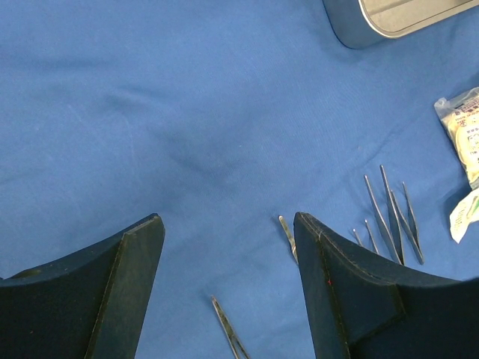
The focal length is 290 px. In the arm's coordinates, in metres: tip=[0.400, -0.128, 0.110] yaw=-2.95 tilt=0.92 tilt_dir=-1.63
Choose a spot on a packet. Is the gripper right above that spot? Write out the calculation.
Packet: at (458, 112)
Going straight down, the gripper lands at: (199, 207)
Error right in the picture ≈ 0.261 m
Error up in the picture ≈ 0.090 m
Picture right, in the arm's axes = (cos(yaw), sin(yaw)) = (cos(-2.95), sin(-2.95)) = (-0.982, -0.190)
Picture up, in the arm's axes = (-sin(yaw), cos(yaw)) = (0.190, -0.982)
Move = error right * picture right + error up * picture up = 0.261 * (-0.982, -0.190) + 0.090 * (0.190, -0.982) = (-0.239, -0.138) m
Target = tip + move = (0.400, -0.128) + (-0.239, -0.138) = (0.161, -0.266) m
Length of the move = sqrt((-0.239)^2 + (-0.138)^2) = 0.276 m
Lined up (within 0.02 m)? 0.276 >= 0.02, so no
